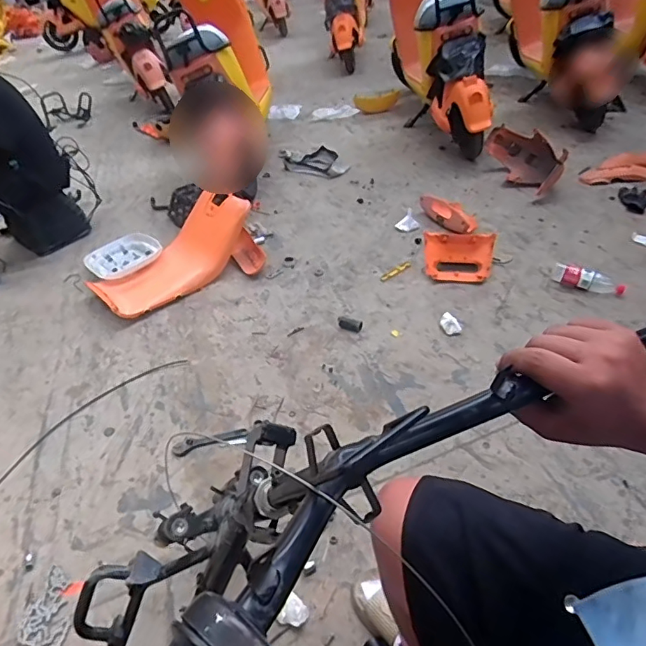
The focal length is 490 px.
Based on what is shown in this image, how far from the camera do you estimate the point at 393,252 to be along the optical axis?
192.4cm

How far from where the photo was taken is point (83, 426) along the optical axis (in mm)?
1377

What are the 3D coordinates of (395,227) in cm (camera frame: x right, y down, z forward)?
(30.1, -39.3, 204.0)

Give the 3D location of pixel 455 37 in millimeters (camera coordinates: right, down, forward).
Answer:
(595, -1280, 2213)

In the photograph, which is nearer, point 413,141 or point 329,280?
point 329,280

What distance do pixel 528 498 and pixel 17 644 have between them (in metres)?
1.096

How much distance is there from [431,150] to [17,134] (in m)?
1.911

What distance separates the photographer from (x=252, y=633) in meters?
0.235

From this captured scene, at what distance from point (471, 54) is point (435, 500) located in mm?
2245

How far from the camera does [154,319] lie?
5.686 feet

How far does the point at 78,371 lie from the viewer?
1.531 metres

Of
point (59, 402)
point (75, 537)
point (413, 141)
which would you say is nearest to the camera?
point (75, 537)

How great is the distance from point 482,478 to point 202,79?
1.913 meters

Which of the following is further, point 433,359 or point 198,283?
point 198,283

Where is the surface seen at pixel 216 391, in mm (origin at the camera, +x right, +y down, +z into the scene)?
(-311, 201, 1439)

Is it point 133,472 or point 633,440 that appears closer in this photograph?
point 633,440

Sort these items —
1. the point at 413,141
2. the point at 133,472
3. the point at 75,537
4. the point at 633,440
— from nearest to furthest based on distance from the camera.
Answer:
1. the point at 633,440
2. the point at 75,537
3. the point at 133,472
4. the point at 413,141

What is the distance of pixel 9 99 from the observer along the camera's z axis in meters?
1.788

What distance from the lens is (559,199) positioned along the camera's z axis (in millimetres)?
2108

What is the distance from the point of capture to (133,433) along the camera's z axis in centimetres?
134.1

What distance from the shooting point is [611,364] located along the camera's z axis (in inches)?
14.08

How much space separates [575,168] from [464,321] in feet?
4.311

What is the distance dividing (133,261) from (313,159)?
1.162 meters
